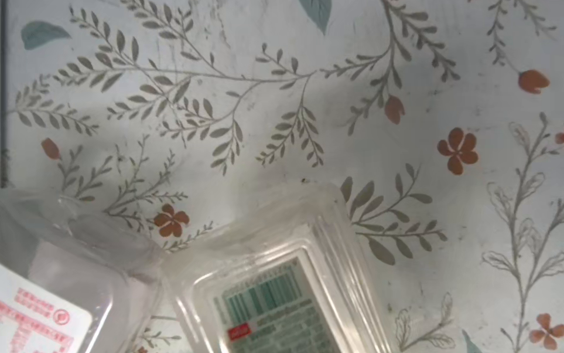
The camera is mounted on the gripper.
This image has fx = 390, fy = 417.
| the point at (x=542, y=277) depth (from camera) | 14.5 cm. |
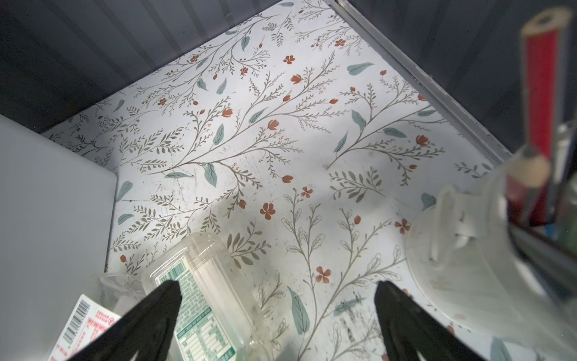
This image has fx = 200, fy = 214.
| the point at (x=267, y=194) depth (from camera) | 22.5 cm. |
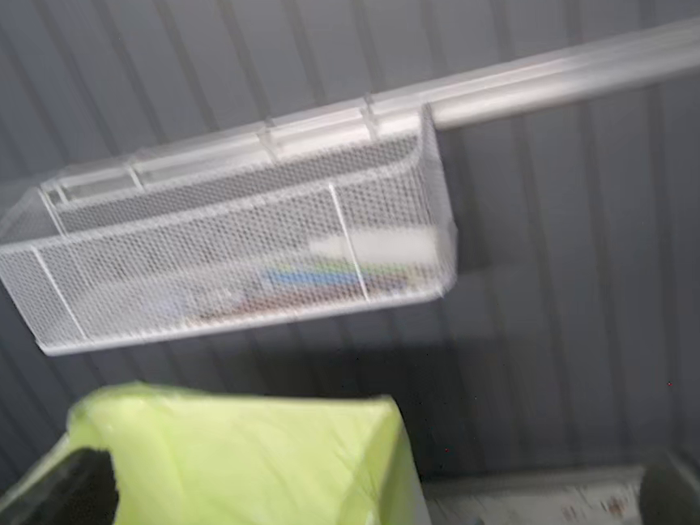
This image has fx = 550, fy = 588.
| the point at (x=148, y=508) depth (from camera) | 52.7 cm. |
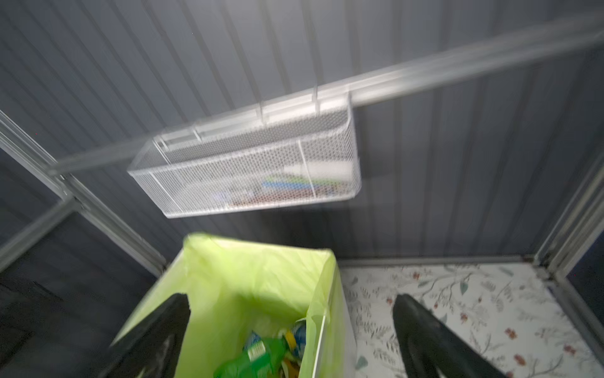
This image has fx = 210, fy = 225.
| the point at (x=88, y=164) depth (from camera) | 54.6 cm. |
